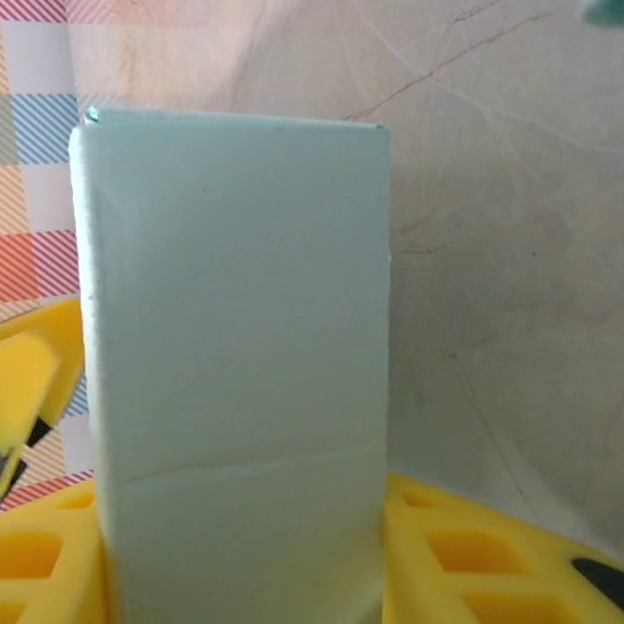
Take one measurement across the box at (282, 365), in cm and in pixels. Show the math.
Real size ≈ 4.2 cm
Edge pixels: (86, 365), (388, 365)
Size in the image = 388 - 86 = 302 px
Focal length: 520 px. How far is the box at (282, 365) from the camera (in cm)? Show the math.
Distance = focal length * real size / size in the image = 520 * 4.2 / 302 = 7.2 cm
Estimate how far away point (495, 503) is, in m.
0.108
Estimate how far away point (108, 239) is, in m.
0.064
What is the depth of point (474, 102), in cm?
9.9
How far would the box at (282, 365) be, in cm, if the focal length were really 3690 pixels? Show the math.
Distance = focal length * real size / size in the image = 3690 * 4.2 / 302 = 51.3 cm
